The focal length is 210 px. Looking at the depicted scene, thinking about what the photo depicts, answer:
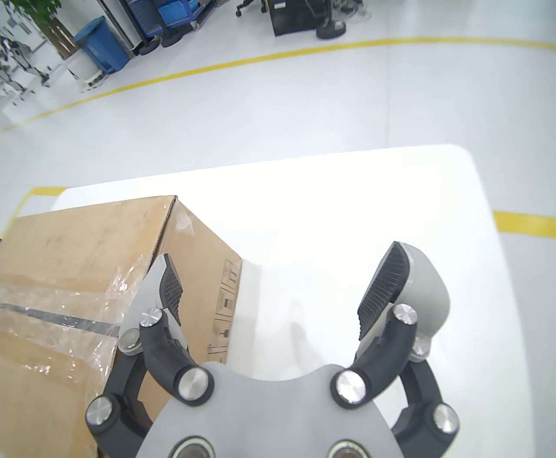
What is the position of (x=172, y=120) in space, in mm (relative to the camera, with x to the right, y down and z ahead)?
(-921, -933, 1771)

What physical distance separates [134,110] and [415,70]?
2.446 metres

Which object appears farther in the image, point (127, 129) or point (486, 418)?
point (127, 129)

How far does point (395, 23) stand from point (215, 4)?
110.11 inches

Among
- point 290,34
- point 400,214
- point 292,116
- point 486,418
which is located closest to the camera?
point 486,418

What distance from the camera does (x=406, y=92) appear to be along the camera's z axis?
1269 millimetres

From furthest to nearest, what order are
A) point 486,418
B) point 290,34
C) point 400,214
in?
point 290,34 > point 400,214 > point 486,418

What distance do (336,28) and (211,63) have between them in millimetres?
1241

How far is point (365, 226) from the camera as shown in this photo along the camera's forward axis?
30.0 centimetres

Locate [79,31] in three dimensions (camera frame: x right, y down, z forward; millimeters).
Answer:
(-2441, -2432, 2199)

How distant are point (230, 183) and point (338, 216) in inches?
8.22

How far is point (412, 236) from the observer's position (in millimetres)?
278

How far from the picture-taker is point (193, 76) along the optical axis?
204.3 cm

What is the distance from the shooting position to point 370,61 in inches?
58.66

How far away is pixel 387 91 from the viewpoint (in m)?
1.311

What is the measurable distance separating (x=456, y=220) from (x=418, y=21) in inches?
93.56

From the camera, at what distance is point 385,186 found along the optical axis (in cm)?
31.7

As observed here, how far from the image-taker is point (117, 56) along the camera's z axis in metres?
2.464

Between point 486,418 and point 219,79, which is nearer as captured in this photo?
point 486,418

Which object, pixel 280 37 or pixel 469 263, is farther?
pixel 280 37

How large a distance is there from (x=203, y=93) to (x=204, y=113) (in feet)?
1.077

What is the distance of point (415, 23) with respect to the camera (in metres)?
1.599

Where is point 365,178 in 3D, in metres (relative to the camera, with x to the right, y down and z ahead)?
(0.136, -0.078, 0.331)
